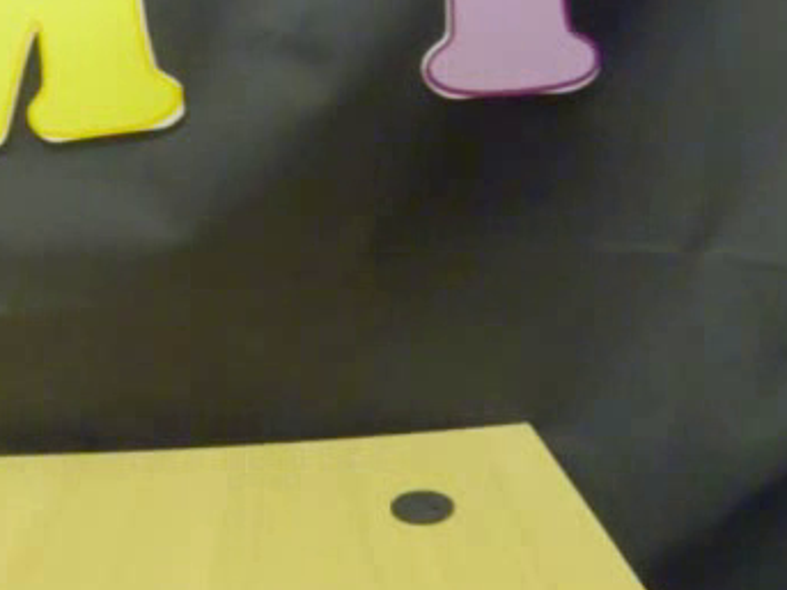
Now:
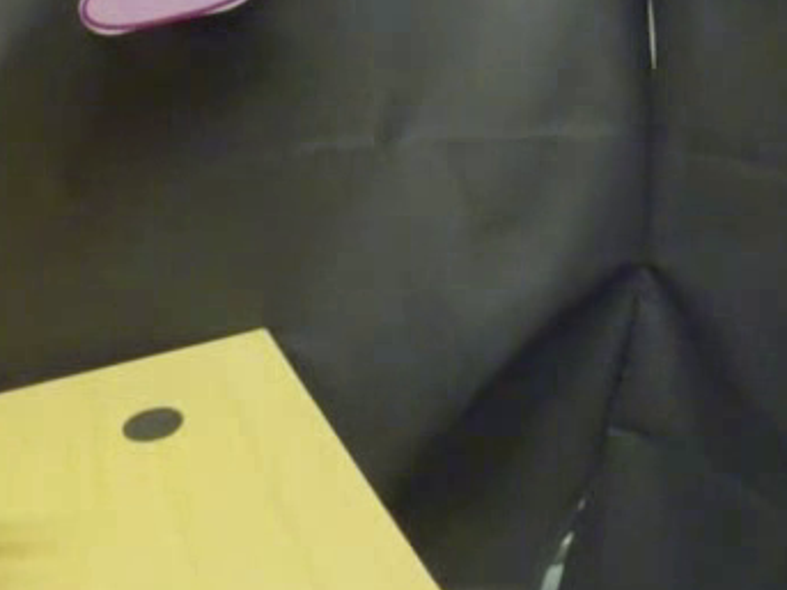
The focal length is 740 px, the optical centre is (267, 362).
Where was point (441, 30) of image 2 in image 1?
[761, 146]
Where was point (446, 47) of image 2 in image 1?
[763, 163]
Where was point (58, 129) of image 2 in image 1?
[380, 186]
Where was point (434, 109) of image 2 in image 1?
[744, 225]
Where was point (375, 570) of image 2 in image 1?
out of view
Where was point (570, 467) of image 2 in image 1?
out of view
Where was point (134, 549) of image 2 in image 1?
out of view
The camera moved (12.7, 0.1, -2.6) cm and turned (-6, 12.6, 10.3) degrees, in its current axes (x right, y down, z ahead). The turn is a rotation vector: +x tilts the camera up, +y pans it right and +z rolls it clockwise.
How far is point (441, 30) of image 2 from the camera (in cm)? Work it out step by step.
In image 1: (761, 146)
Lens distortion: too large to triangulate
Estimated depth ≈ 70.0 cm
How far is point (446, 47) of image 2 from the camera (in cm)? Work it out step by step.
In image 1: (763, 163)
Lens distortion: too large to triangulate
Estimated depth ≈ 70.8 cm
